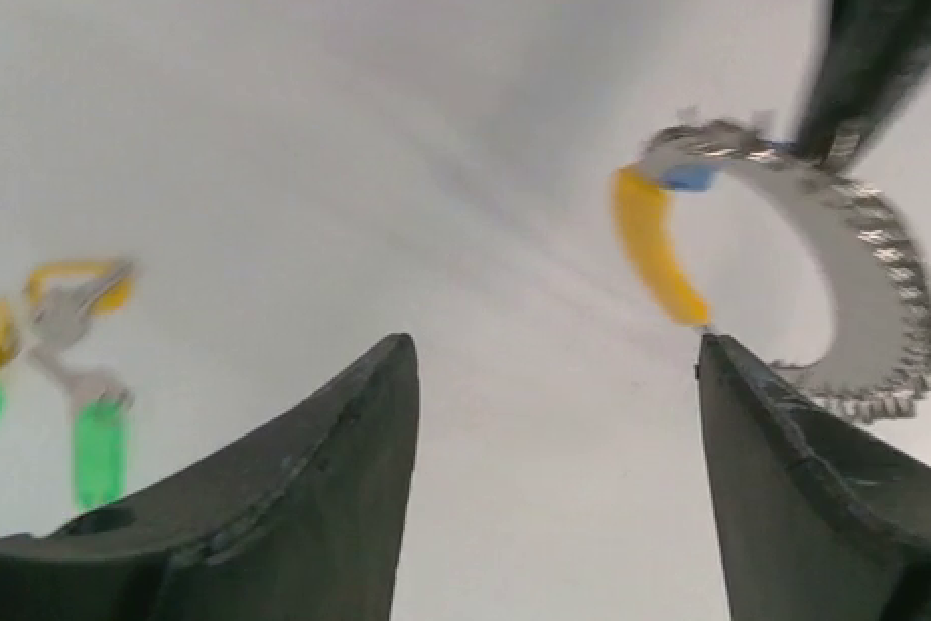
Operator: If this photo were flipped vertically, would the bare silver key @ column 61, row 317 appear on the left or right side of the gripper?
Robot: Left
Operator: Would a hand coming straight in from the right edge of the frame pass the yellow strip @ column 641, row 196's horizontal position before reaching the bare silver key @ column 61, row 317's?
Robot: Yes
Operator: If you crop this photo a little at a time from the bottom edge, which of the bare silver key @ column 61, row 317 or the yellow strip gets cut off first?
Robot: The bare silver key
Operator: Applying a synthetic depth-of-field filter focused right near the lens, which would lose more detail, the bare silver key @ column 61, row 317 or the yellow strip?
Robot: The bare silver key
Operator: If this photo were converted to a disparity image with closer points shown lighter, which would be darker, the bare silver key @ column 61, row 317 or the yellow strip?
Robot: The bare silver key
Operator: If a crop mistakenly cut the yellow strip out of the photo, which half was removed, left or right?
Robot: Right
